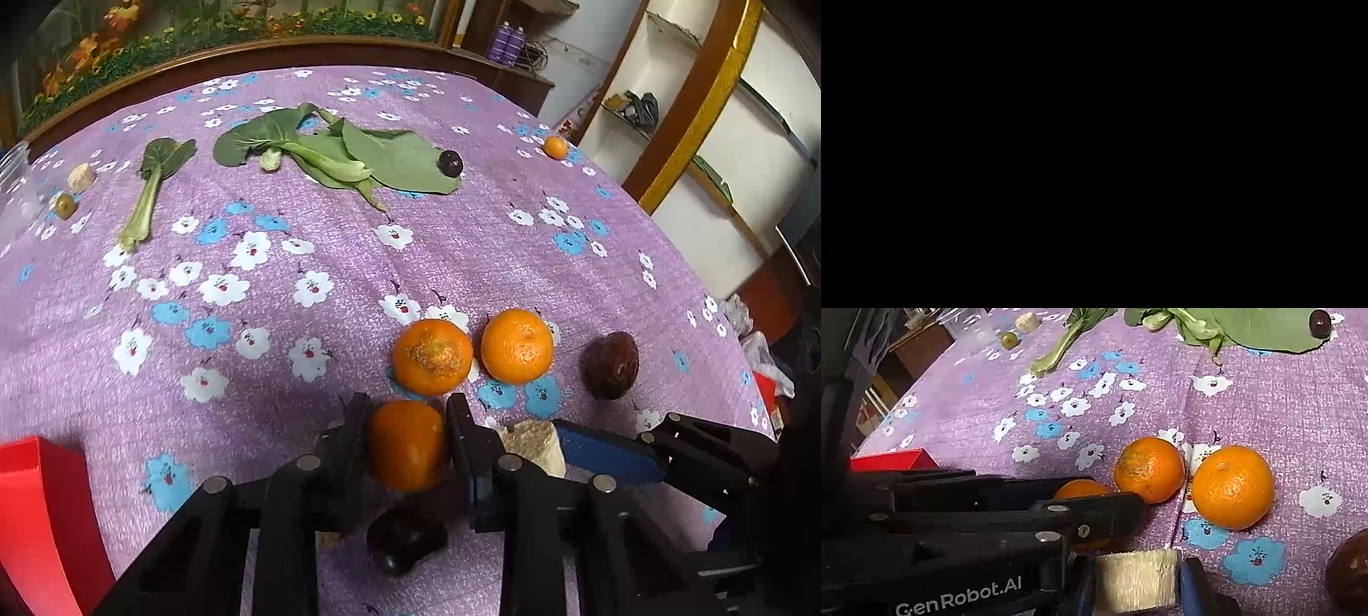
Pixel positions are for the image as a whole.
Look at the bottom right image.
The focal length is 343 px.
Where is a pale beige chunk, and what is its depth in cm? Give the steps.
Pixel: (1136, 581)
Edge pixels: (1136, 550), (1139, 611)
Span in the image = sqrt((1139 - 1136)^2 + (611 - 550)^2) = 61 px
Physical span ≈ 2.2 cm
Distance = focal length * physical span / span in the image = 343 * 2.2 / 61 = 12.4 cm
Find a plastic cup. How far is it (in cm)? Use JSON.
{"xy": [966, 319], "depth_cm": 41.9}
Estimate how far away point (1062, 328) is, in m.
0.379
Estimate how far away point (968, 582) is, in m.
0.066
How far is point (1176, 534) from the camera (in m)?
0.155
